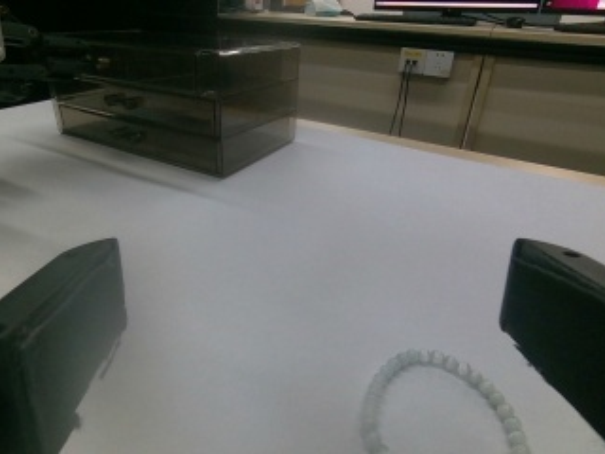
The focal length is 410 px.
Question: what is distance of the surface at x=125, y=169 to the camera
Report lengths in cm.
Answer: 36.6 centimetres

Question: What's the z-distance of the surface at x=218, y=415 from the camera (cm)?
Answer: 15.9 centimetres

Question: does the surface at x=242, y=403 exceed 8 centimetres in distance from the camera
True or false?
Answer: True

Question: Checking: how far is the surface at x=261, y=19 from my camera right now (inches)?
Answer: 61.9 inches

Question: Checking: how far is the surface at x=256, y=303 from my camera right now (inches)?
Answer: 8.6 inches

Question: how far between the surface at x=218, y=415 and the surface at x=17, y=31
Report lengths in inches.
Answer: 12.4 inches

